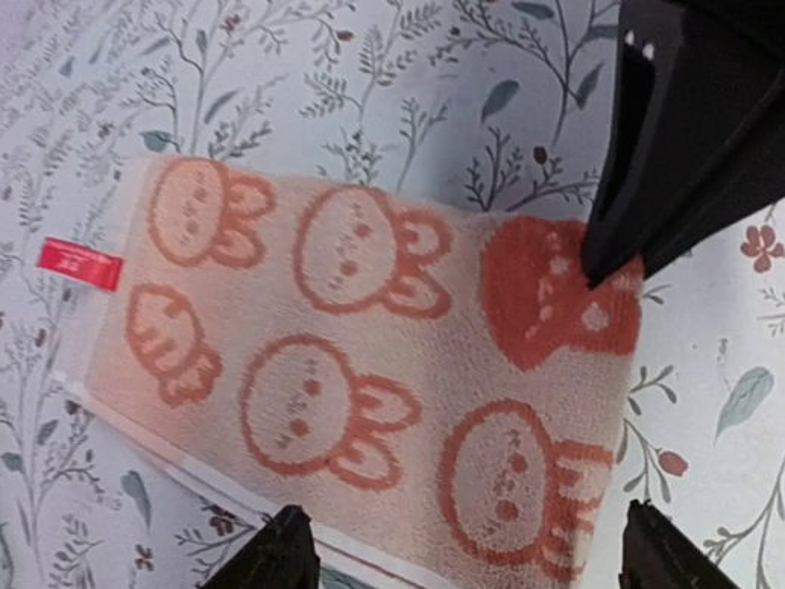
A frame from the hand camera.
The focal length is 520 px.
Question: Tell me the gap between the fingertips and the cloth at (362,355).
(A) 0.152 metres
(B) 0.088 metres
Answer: (B)

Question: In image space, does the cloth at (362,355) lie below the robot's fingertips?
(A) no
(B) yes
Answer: (A)

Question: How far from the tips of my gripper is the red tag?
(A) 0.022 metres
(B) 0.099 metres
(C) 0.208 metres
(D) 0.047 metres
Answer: (C)

